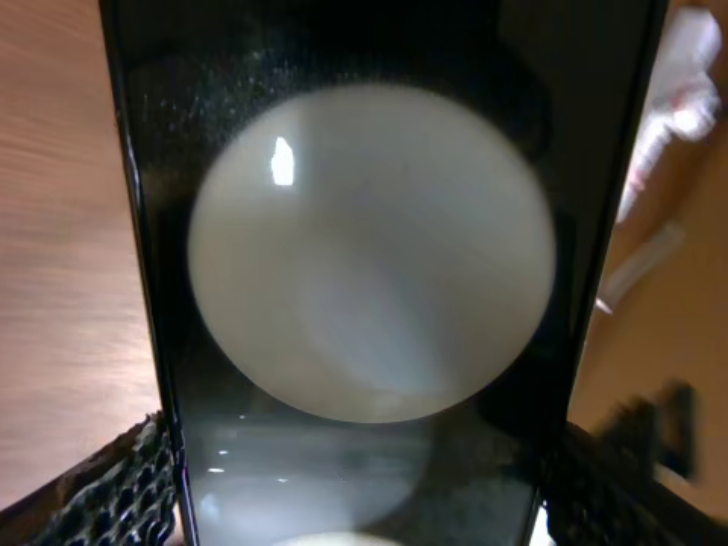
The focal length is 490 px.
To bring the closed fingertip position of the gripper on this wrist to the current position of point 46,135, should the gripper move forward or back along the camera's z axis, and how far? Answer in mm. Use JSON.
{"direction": "forward", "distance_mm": 82}

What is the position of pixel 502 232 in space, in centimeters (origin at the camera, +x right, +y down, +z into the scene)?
(2.2, -0.6, 7.9)

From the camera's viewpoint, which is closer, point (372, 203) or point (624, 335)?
point (372, 203)

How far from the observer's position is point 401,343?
3.40 inches

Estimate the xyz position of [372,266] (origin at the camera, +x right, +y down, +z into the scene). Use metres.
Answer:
(0.001, -0.001, 0.081)

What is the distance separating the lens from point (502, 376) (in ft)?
0.293

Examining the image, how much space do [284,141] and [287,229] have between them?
0.045 feet

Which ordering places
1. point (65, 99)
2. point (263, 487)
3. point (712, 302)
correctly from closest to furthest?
point (263, 487), point (65, 99), point (712, 302)

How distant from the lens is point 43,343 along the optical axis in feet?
0.695

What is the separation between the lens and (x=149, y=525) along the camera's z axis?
3.24 inches

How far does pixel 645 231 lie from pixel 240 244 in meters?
0.784

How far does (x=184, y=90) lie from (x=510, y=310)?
0.062 m

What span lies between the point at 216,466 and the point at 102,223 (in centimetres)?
14.7

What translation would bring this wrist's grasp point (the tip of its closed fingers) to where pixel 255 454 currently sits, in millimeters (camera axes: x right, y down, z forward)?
(-21, 1, 0)

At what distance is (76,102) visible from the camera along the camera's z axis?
17.9cm

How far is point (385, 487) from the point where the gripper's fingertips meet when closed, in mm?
11

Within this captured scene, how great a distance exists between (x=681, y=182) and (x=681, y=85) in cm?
33.6

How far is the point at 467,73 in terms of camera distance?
71mm

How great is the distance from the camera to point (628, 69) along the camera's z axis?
7.0cm

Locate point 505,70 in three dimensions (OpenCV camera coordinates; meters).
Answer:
(0.020, -0.029, 0.071)

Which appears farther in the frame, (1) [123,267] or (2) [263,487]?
(1) [123,267]

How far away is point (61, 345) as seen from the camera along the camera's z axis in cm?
21.7

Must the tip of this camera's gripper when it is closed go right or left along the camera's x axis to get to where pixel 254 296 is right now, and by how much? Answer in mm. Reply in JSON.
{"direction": "left", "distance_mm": 19}

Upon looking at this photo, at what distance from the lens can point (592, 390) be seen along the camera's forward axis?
864mm

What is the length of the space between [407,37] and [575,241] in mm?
42

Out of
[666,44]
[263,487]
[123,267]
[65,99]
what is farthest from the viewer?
[666,44]
